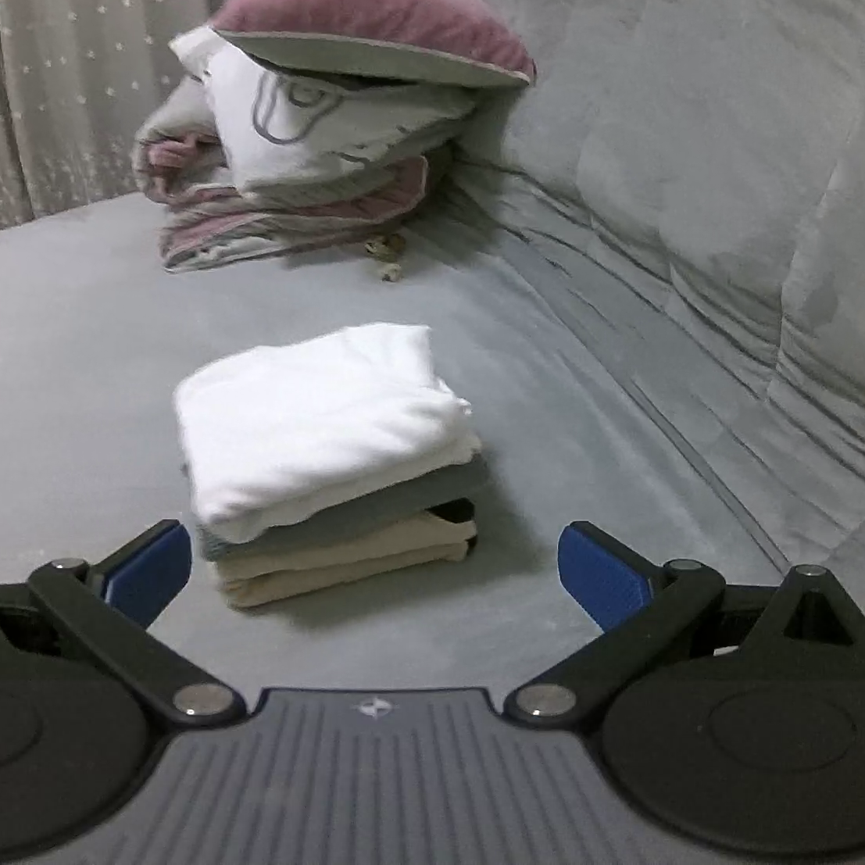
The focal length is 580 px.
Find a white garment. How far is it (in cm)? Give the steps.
Pixel: (284, 433)
Opposite edges: (187, 467), (437, 377)
Span in the image = √((437 − 187)² + (467 − 377)²) = 266 px
True span ≈ 17.5 cm
Depth = focal length × true span ÷ span in the image = 580 × 17.5 ÷ 266 = 38.2 cm
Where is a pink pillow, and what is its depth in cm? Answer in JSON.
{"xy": [315, 2], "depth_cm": 57.0}
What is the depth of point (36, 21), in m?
1.780
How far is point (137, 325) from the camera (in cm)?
77.9
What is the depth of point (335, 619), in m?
0.387
